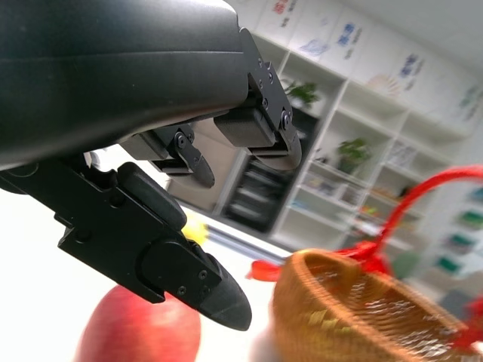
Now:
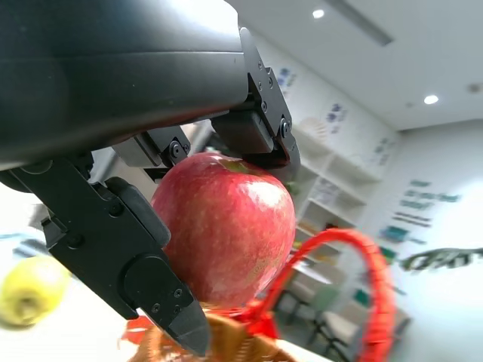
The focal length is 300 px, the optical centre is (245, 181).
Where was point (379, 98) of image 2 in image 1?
[464, 41]
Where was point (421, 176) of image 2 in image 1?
out of view
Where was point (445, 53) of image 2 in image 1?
out of view
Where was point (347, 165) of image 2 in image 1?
[425, 123]
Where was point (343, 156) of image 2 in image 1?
[419, 114]
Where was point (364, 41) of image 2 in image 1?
out of view
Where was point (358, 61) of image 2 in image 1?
[438, 1]
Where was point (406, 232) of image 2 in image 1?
out of view
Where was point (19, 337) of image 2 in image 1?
hidden
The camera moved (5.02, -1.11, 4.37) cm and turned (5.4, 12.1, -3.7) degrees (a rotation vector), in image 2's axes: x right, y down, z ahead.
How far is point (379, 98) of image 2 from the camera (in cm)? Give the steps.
In image 1: (464, 41)
Lens distortion: small
With the camera's turn undone = (464, 41) rotated by (-5.4, -12.1, 3.7) degrees = (380, 98)
Disparity in x = 380 - 379 = 1 px, too small to triangulate
Estimated depth: about 380.4 cm
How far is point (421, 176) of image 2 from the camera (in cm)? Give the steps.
In image 1: out of view, so can't triangulate
Estimated depth: about 351.0 cm
